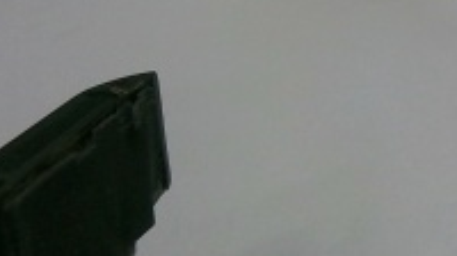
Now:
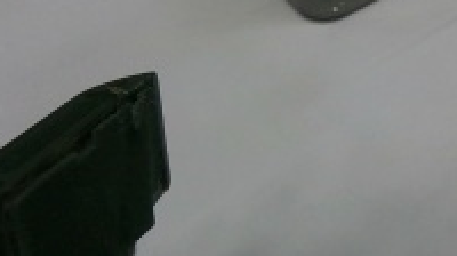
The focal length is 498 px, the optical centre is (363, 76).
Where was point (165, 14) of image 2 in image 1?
out of view
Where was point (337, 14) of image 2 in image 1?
out of view
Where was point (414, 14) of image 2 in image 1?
out of view
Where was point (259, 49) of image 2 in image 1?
[427, 6]
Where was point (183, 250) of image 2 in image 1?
[376, 124]
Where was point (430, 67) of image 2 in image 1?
out of view
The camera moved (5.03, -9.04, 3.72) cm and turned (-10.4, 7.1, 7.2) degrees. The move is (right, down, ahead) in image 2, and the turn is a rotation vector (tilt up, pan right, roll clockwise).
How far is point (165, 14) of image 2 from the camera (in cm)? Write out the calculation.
Match in image 1: out of view, so can't triangulate
Depth by eye ≈ 29.8 cm
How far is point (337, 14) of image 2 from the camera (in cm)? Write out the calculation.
Match in image 1: out of view, so can't triangulate
Depth by eye ≈ 28.2 cm
